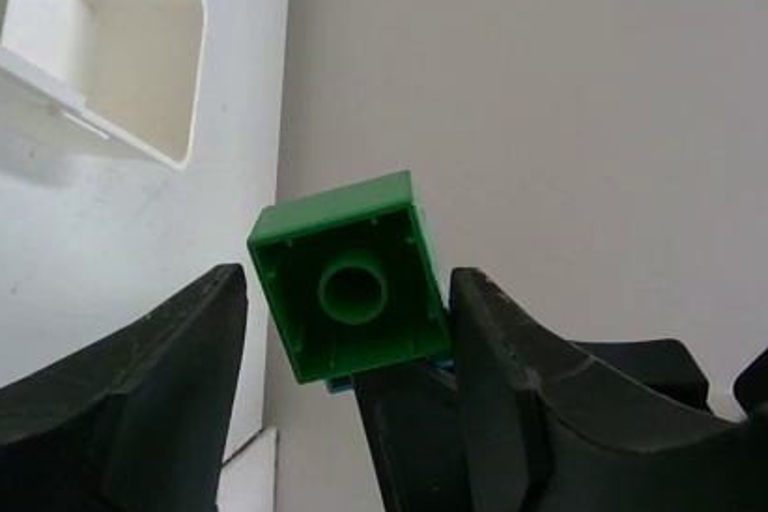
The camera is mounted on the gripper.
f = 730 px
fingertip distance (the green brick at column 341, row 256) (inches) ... 0.6
